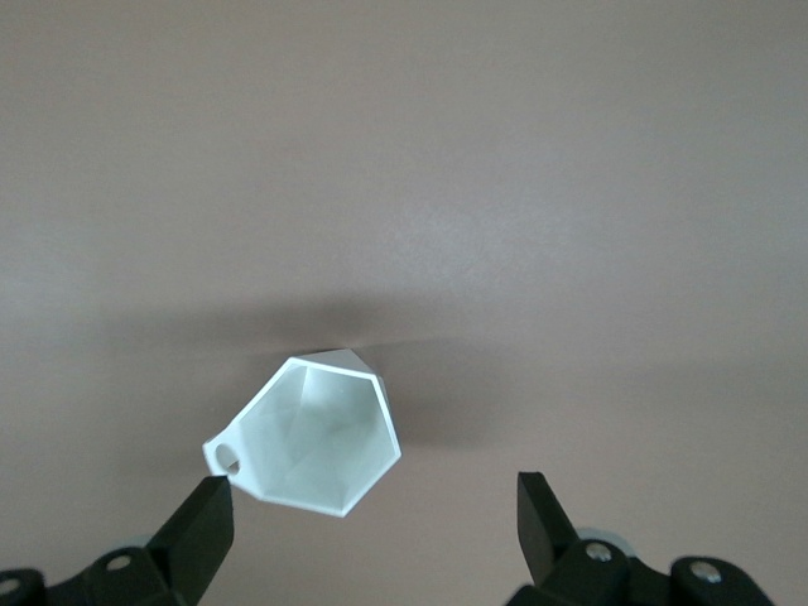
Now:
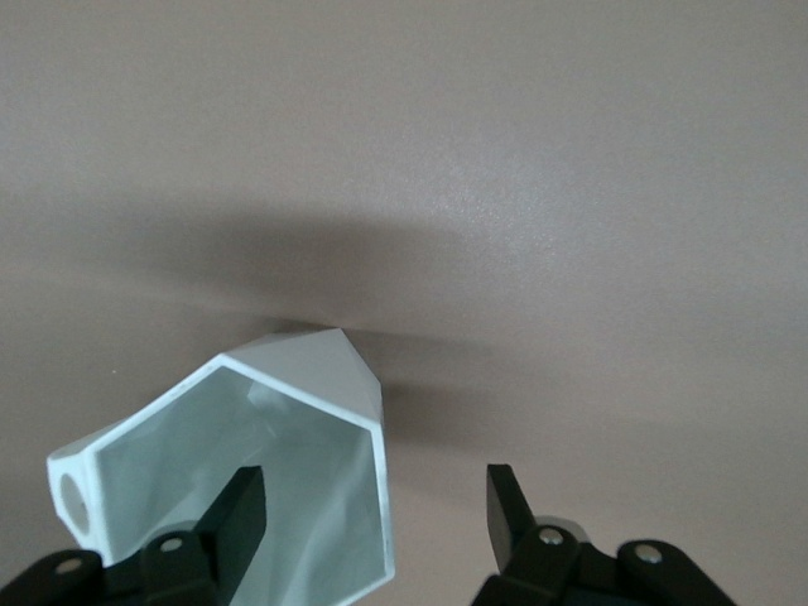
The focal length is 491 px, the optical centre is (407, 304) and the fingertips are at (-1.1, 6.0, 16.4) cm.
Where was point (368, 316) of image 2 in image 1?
[366, 337]
